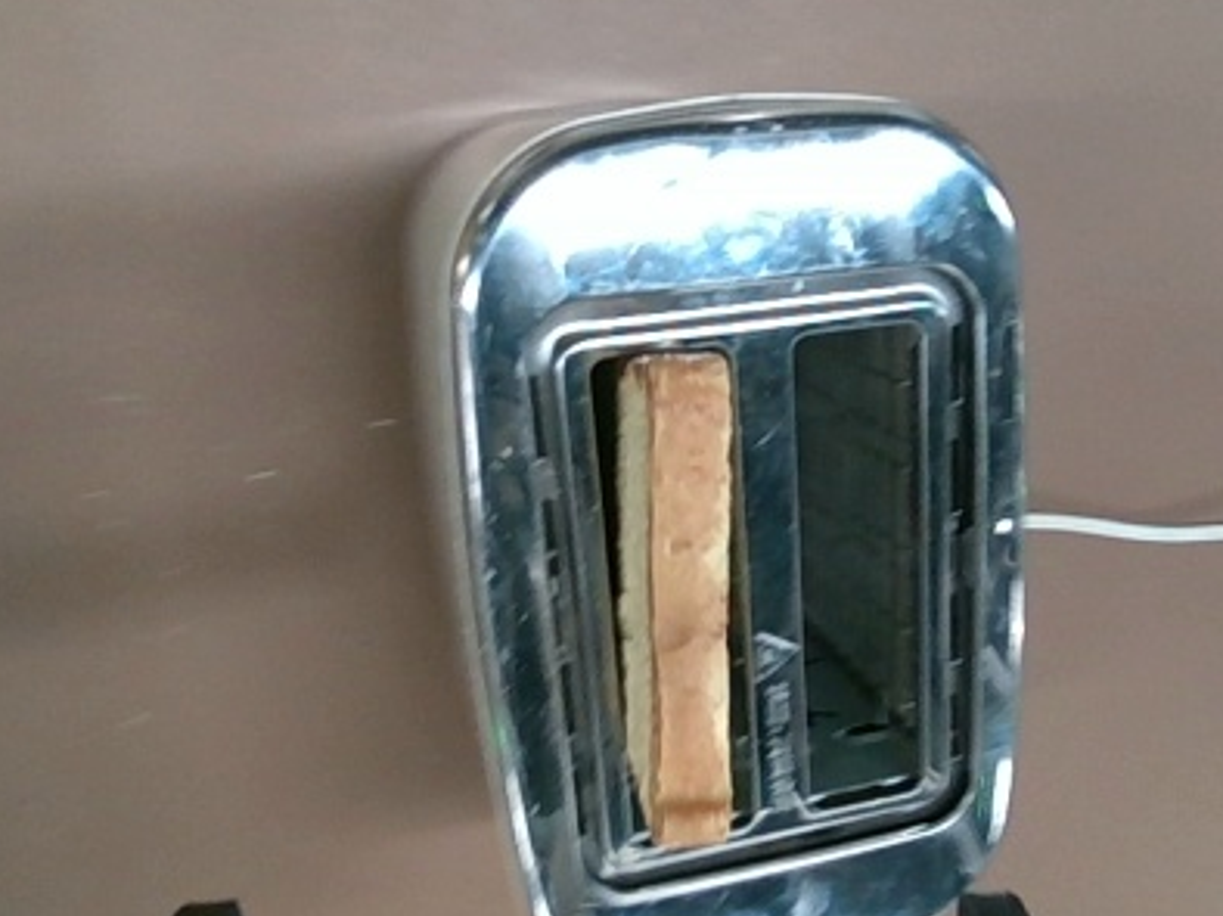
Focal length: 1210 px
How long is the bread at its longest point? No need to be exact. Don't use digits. Thirteen centimetres
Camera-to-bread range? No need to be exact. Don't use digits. Twenty-eight centimetres
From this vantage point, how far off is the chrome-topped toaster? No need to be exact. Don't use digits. Twenty-nine centimetres
